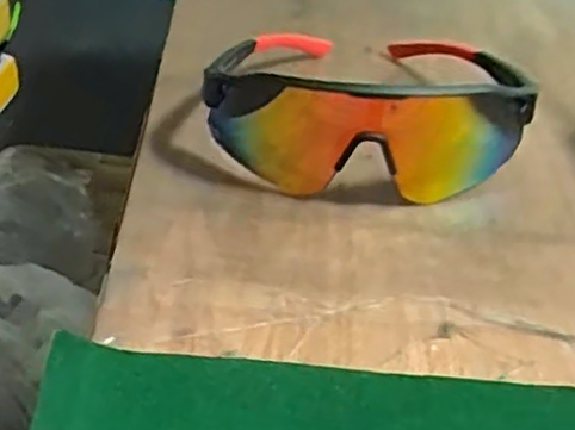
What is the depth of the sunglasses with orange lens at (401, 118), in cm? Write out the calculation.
Edge pixels: (202, 101), (531, 121)
Actual size ≈ 17.0 cm
Apparent size = sqrt((531 - 202)^2 + (121 - 101)^2) = 330 px
Focal length ≈ 820 px
Depth = focal length * actual size / apparent size = 820 * 17.0 / 330 = 42.2 cm
